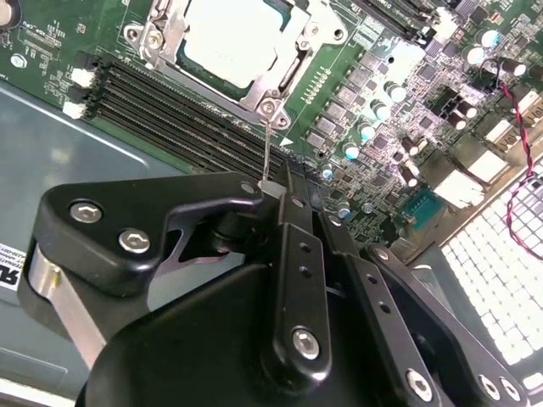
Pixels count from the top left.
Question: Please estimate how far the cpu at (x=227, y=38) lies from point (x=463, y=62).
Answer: 13 centimeters.

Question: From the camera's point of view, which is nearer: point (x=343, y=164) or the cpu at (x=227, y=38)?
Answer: The cpu at (x=227, y=38).

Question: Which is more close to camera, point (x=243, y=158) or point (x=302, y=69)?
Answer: Point (x=302, y=69).

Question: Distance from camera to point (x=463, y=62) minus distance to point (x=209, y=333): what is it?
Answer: 12 centimeters.

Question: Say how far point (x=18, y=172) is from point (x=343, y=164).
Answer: 18 centimeters.

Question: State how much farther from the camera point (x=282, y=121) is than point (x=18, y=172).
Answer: 5 centimeters.

